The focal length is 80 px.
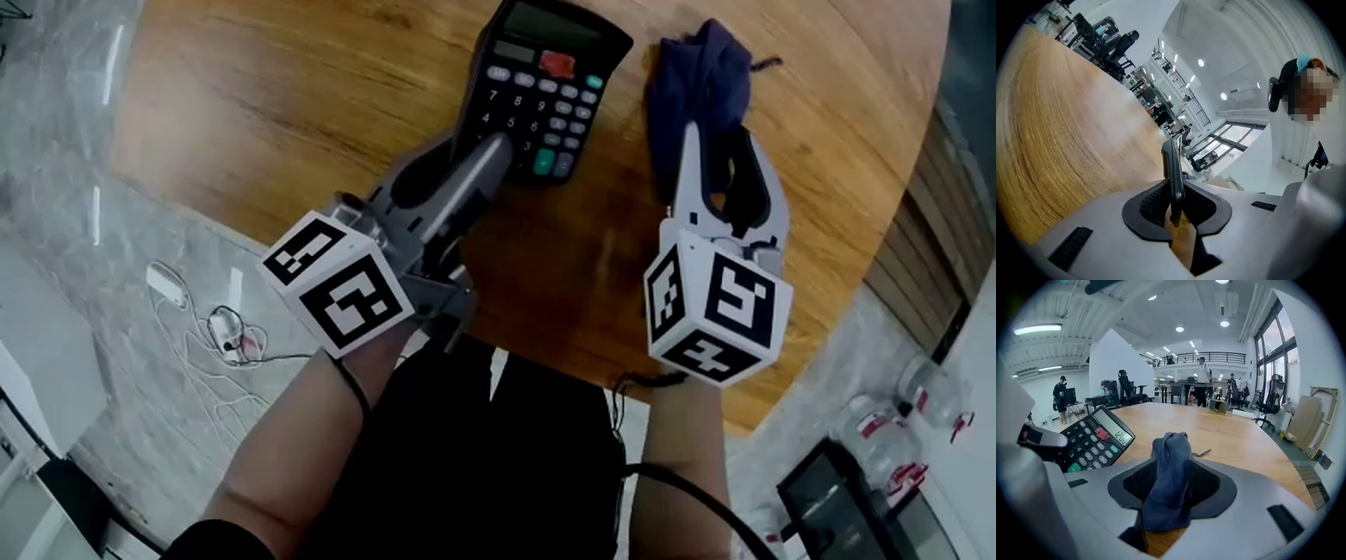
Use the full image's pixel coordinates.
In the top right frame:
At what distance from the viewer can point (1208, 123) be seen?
597.2cm

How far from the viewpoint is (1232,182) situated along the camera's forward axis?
2.01 m

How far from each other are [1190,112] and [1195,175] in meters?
4.81

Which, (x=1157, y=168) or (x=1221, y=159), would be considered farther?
(x=1221, y=159)

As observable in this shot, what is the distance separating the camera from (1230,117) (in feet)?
16.07

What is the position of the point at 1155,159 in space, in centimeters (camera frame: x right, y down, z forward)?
(-5.8, 6.8, 25.9)

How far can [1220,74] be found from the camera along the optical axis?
3.88 metres

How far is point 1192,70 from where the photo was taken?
16.314 ft

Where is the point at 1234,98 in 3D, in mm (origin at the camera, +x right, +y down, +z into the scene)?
(3773, -2554, 4168)

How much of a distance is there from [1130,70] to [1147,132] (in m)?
5.33

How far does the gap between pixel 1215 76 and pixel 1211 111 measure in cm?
252.2

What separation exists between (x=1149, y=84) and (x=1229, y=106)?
17.505 ft

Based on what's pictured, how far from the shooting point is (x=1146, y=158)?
0.21m

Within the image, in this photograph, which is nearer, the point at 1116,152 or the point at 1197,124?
the point at 1116,152

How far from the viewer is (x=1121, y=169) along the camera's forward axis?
4.42 inches

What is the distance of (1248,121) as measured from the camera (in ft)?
12.04

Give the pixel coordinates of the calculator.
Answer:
(1172, 161)

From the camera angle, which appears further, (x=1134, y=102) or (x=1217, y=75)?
(x=1217, y=75)
